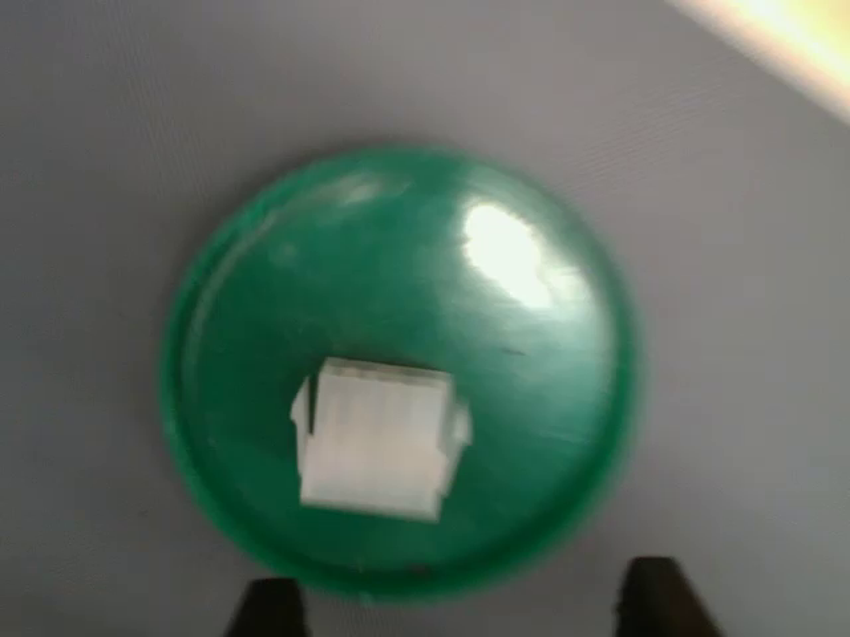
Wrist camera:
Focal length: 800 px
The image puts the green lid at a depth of 166 millimetres.
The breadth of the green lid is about 97 millimetres.
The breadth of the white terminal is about 33 millimetres.
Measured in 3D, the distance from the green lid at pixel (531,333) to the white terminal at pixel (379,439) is 38 millimetres.
